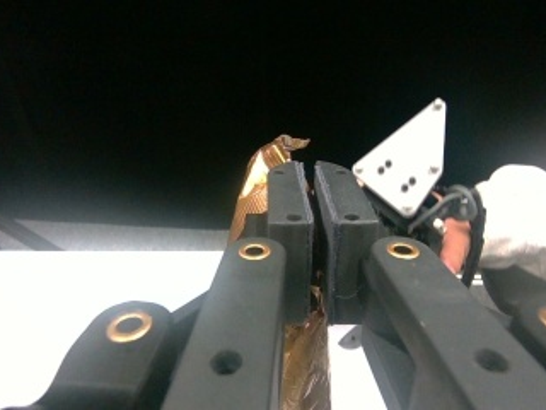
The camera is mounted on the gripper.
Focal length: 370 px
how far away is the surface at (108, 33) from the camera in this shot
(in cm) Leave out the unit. 94.6
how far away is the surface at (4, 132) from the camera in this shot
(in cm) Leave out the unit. 112.5
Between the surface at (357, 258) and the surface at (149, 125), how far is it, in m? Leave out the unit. 1.095
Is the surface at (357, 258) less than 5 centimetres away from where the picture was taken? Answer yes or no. No.
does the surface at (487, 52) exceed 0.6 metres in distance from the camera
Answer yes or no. Yes.
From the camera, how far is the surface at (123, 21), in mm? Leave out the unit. 929
